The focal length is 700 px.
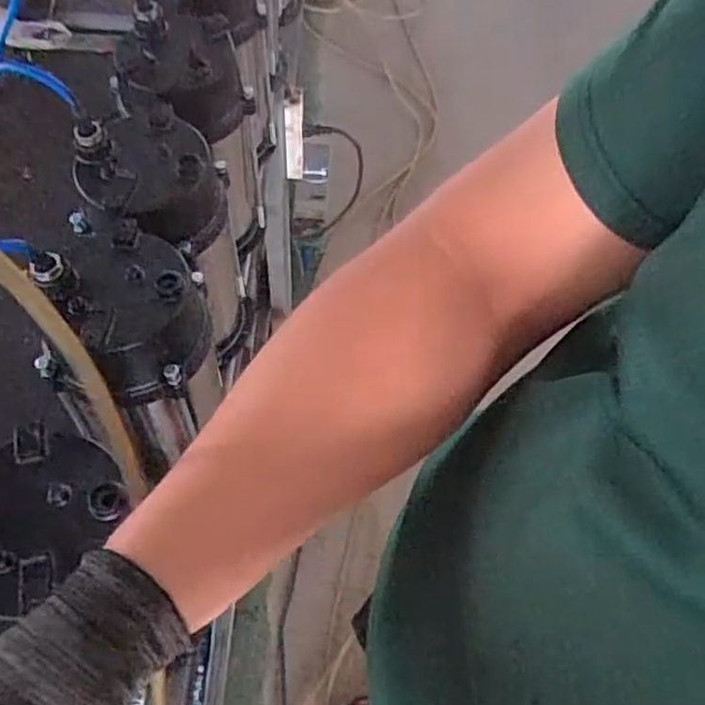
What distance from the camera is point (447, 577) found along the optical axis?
0.347 metres

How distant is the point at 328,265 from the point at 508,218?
153.3cm

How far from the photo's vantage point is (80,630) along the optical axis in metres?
0.278

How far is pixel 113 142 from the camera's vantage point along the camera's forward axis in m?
0.552

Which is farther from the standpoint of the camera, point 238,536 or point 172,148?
point 172,148

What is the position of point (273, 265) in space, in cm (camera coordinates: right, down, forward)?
(-16.9, -18.7, 147.9)

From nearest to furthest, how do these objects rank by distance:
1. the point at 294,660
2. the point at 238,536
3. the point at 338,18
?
the point at 238,536 < the point at 294,660 < the point at 338,18

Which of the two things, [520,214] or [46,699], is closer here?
[46,699]

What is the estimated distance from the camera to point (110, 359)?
47.4cm

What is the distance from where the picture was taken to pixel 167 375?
503mm

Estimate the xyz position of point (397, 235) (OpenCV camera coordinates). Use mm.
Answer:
(23, -59, 353)

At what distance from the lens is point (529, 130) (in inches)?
13.02

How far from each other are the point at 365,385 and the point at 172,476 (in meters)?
0.098

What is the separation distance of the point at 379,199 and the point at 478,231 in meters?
1.648

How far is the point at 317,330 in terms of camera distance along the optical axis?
0.335 m

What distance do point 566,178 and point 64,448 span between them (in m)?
0.327

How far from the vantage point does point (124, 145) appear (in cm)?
55.3

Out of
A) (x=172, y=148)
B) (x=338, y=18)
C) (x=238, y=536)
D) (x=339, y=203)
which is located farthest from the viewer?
(x=338, y=18)

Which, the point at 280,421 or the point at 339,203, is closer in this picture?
the point at 280,421

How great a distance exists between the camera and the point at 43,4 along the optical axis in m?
1.143

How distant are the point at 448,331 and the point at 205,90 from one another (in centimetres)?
43.0

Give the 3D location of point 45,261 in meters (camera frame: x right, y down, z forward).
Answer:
(-0.209, -0.062, 0.463)
